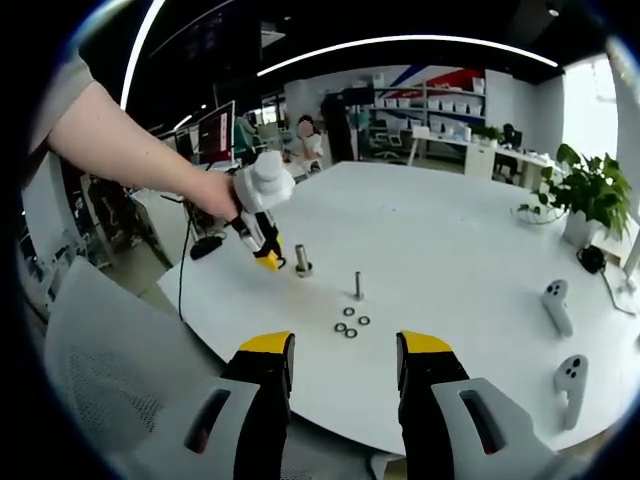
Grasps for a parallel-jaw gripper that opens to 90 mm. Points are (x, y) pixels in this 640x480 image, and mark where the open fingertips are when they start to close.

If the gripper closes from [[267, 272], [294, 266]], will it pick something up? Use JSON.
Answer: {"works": false, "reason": "misses"}

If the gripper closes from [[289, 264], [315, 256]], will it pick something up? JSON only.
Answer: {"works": true}

